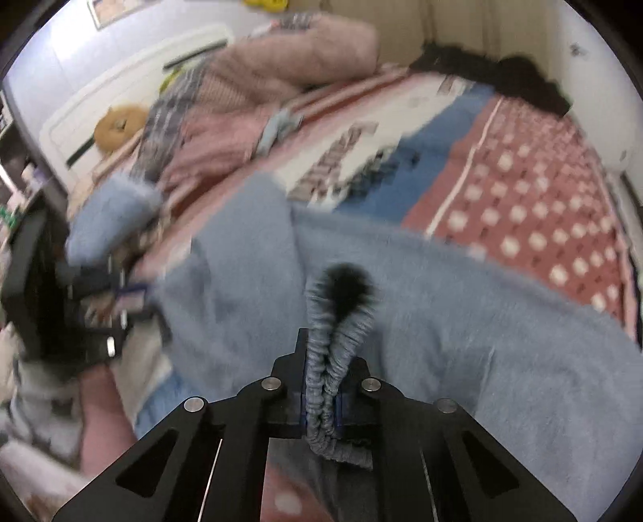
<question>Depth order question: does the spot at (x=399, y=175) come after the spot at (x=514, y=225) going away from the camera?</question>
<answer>Yes</answer>
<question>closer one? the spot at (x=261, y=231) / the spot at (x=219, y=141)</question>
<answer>spot at (x=261, y=231)</answer>
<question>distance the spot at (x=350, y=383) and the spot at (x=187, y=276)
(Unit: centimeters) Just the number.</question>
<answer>17.7</answer>
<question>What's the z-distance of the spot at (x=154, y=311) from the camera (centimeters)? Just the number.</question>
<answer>18.5</answer>
